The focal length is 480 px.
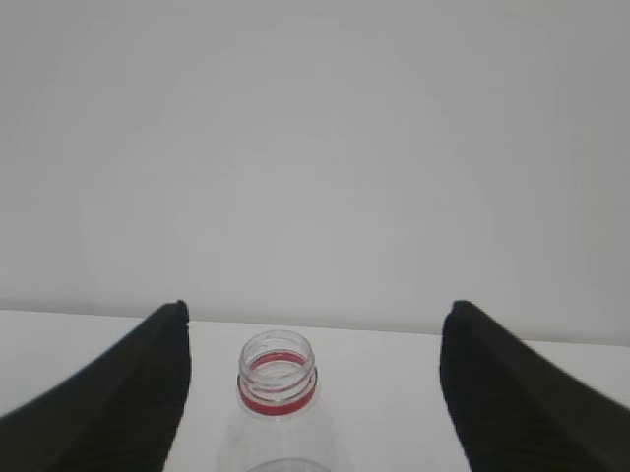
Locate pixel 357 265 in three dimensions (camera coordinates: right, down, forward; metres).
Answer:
(0.044, 0.052, 0.521)

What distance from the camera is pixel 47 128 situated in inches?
18.78

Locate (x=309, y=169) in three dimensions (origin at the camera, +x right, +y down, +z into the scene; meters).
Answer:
(-0.008, -0.048, 0.472)

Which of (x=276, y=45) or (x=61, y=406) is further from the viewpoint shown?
(x=276, y=45)

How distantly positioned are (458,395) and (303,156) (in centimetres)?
37.5

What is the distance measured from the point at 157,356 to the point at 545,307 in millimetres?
514

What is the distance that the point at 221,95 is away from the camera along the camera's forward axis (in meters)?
0.444

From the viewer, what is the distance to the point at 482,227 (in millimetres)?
486

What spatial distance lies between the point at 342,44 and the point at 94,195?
29.9cm

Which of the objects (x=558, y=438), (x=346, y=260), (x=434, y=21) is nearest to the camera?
(x=558, y=438)

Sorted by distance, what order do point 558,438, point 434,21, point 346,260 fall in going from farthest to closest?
point 346,260
point 434,21
point 558,438

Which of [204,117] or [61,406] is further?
[204,117]

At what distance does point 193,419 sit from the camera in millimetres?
432

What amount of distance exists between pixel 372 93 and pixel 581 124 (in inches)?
7.26

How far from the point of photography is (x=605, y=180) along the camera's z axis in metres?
0.450

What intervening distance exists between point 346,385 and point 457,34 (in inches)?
13.06

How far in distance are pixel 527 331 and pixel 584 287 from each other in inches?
3.08

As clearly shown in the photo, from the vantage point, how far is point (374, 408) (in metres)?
0.441

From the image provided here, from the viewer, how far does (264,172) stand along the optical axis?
0.478 m

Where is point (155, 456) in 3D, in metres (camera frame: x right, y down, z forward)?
(-0.031, 0.046, 0.094)

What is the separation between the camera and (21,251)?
0.555 m

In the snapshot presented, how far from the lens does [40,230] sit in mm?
538

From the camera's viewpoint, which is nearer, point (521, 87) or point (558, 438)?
point (558, 438)
